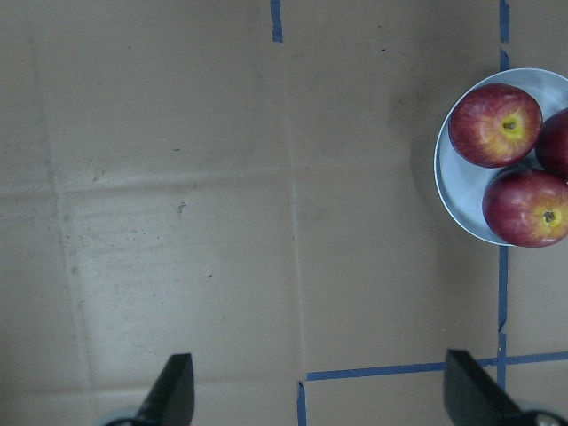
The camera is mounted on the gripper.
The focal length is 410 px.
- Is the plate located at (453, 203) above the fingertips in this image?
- Yes
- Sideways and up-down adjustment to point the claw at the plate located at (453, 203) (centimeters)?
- Right: 16.7 centimeters and up: 4.2 centimeters
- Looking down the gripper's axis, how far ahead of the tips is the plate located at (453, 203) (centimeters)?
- 28.7 centimeters
